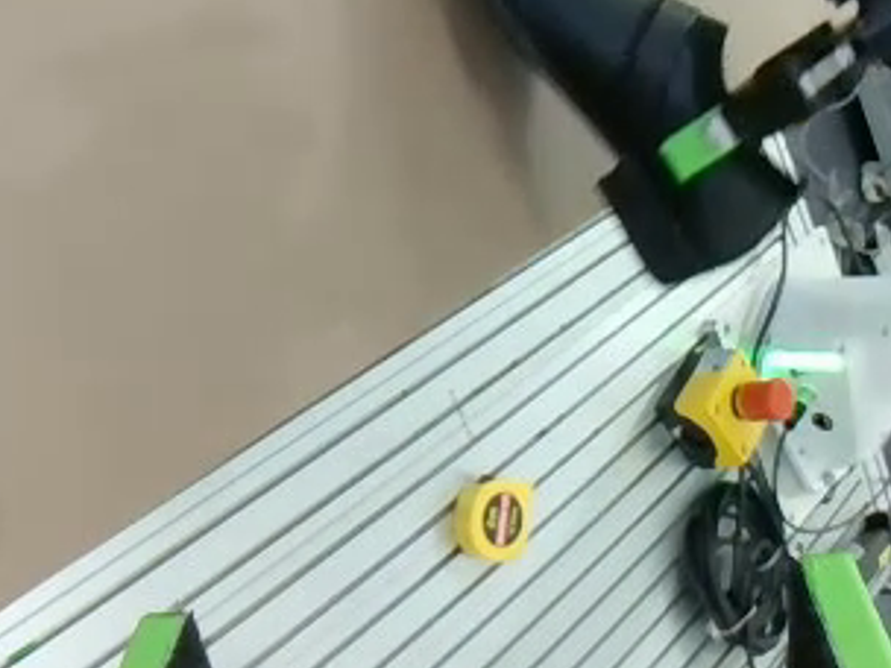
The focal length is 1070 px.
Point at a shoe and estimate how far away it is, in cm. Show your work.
Position in the image: (628, 54)
Endpoints: (556, 83), (688, 6)
Size in the image = √((688 - 556)² + (83 - 6)²) = 153 px
Actual size ≈ 8.3 cm
Depth = focal length × actual size / size in the image = 1070 × 8.3 / 153 = 58.0 cm
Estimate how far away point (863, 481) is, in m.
1.15
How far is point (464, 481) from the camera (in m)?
0.76
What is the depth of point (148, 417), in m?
0.46
